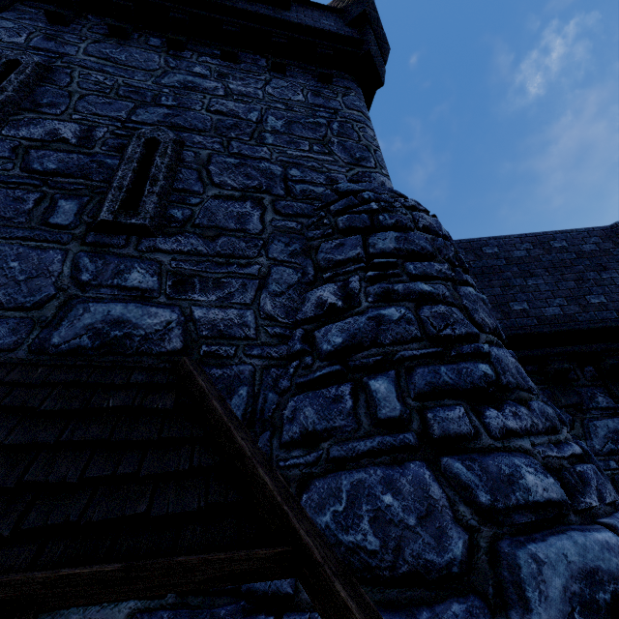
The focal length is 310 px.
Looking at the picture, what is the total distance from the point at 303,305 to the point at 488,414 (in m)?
1.97

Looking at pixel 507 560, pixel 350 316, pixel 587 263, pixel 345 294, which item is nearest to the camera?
pixel 507 560

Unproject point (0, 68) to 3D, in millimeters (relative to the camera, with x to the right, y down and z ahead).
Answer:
(-4407, -3442, 4414)

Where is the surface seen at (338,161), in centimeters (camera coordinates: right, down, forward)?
(47, -246, 514)

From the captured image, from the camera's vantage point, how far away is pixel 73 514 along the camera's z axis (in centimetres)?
147

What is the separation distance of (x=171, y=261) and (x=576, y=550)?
391 centimetres

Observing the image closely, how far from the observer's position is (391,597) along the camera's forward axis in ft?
5.71

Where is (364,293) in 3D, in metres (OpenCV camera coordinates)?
(0.57, -0.17, 3.22)

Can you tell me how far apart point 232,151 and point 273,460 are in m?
4.31

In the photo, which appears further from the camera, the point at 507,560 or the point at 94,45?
the point at 94,45

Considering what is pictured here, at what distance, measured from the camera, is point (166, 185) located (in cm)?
391

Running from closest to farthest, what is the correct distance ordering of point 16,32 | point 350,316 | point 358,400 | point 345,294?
point 358,400 → point 350,316 → point 345,294 → point 16,32

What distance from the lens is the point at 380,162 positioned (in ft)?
18.0

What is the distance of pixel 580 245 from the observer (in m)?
6.89

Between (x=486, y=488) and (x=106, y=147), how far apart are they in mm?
5499

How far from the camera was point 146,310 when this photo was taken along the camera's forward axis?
3002 mm

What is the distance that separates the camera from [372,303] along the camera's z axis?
3.12 metres

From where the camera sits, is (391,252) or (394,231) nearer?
(391,252)

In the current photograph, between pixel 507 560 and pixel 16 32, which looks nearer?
pixel 507 560

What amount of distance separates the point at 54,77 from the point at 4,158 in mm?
2067

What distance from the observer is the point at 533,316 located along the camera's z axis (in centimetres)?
603

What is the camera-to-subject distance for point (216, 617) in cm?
198

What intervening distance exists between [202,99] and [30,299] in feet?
14.2
